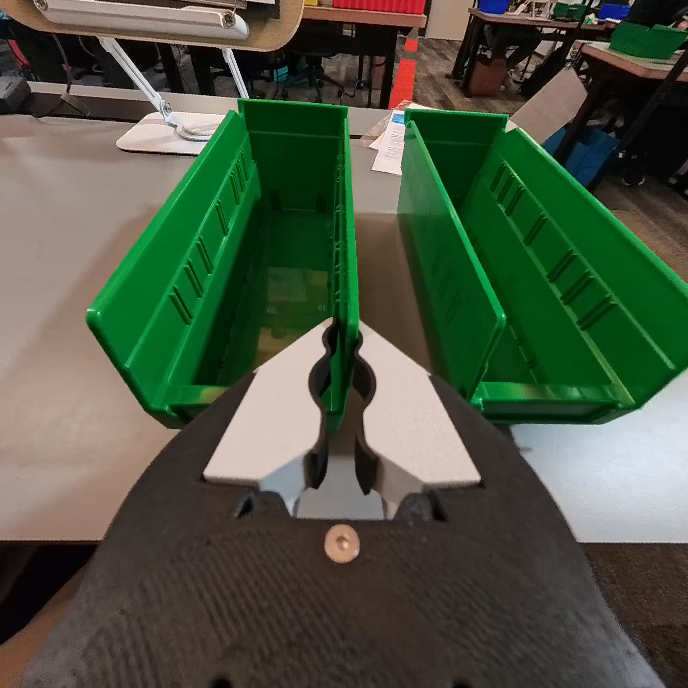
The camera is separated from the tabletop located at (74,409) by 190 mm.
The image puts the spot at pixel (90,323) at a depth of 110 mm.
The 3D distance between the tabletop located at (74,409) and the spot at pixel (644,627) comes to 1201 mm.
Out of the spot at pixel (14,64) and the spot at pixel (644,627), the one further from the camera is the spot at pixel (14,64).
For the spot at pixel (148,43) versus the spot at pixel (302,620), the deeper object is the spot at pixel (148,43).
